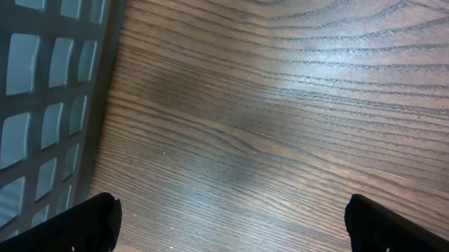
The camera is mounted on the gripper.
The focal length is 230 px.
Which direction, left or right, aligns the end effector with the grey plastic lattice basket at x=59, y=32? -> left
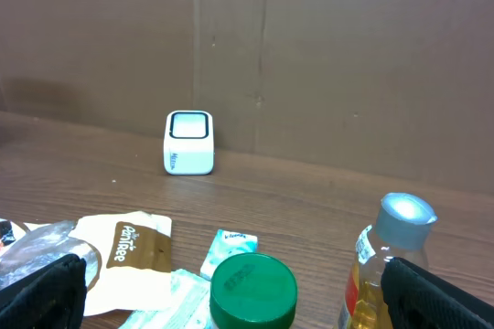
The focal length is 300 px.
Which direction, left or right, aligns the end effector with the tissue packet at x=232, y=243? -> left
